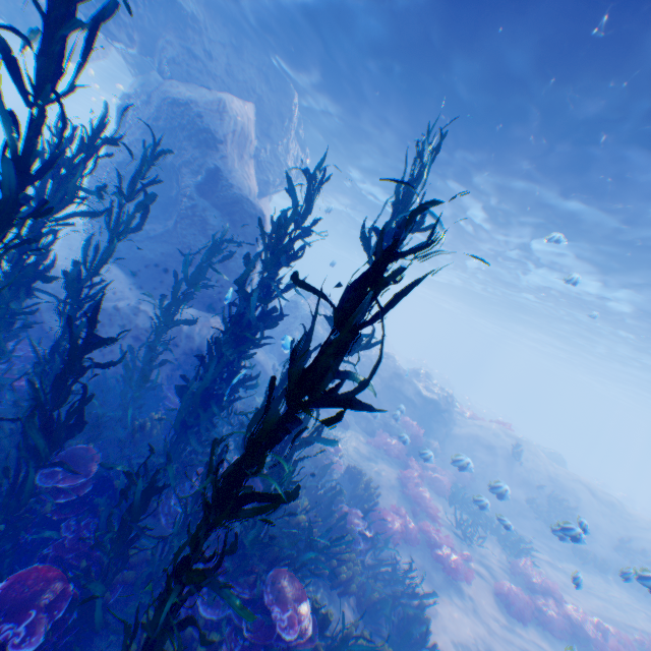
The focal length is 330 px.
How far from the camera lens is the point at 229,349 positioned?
588 centimetres

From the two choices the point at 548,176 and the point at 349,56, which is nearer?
the point at 349,56

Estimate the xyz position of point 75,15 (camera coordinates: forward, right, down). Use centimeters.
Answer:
(331, -254, -315)

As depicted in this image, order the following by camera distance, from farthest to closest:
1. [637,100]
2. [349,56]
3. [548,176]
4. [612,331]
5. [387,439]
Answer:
[612,331] > [387,439] > [548,176] > [349,56] > [637,100]

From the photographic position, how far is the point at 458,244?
22516mm

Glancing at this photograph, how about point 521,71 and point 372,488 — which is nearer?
point 521,71

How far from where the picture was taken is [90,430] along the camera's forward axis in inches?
292

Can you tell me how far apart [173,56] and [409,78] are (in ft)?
26.5

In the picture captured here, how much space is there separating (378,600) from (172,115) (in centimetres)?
1456

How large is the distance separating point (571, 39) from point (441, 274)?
1136 inches

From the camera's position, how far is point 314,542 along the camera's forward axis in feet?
21.7

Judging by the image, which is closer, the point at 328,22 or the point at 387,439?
the point at 328,22

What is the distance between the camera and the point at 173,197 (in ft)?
37.2

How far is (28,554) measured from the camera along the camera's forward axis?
513 centimetres

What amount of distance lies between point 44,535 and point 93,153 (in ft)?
20.6

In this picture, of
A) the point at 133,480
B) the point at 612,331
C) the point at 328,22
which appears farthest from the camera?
the point at 612,331

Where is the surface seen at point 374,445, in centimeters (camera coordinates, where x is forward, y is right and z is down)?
(1413, 214, 519)

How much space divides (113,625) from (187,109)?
12.2 m

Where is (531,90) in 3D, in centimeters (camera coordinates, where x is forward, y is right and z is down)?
(816, 516, -590)

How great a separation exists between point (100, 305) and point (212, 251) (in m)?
3.16

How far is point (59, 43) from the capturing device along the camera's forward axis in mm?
2959

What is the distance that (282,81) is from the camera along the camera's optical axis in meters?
13.3

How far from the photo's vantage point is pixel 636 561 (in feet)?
48.2
